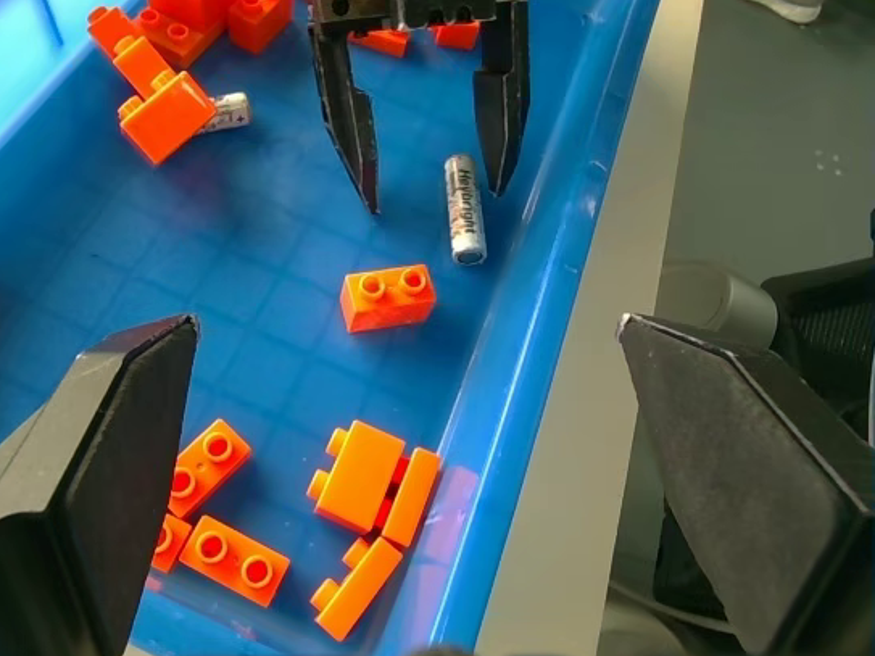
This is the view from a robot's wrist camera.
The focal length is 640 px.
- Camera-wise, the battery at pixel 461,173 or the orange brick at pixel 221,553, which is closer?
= orange brick
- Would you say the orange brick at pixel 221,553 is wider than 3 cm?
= no
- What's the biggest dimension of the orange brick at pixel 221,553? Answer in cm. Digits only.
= 2.8
